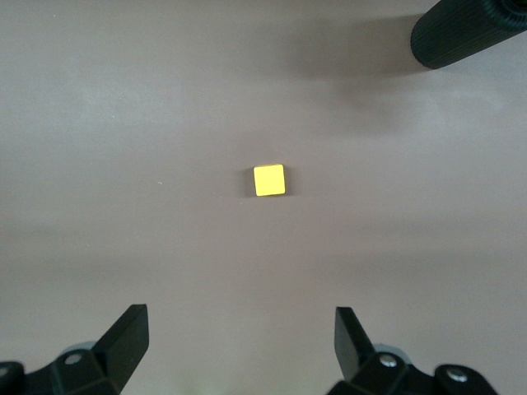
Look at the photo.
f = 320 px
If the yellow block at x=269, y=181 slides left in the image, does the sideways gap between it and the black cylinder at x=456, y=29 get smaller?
no
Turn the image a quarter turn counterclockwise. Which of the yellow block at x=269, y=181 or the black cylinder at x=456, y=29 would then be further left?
the black cylinder
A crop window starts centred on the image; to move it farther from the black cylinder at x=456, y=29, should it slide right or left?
left
